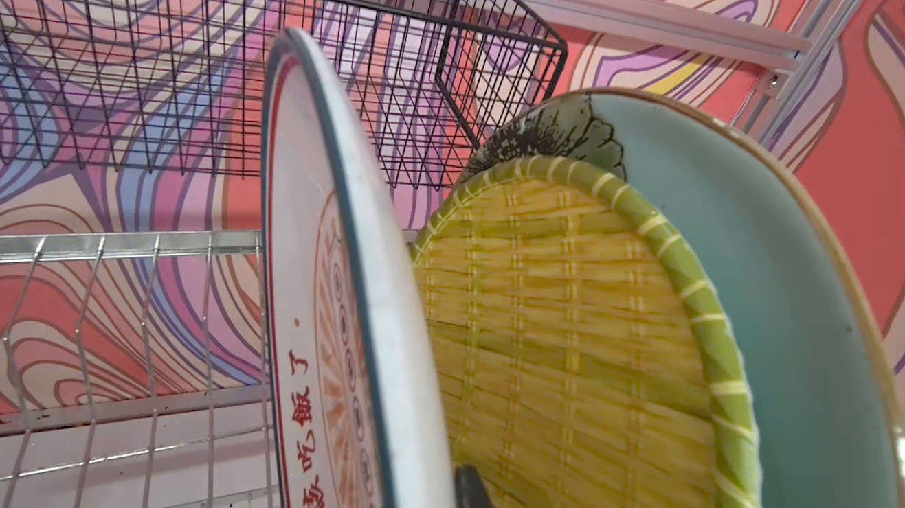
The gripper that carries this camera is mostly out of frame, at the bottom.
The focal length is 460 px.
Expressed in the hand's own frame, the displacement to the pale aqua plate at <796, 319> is three inches to the right, one inch up and one inch forward.
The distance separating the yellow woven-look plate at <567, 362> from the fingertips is three inches.
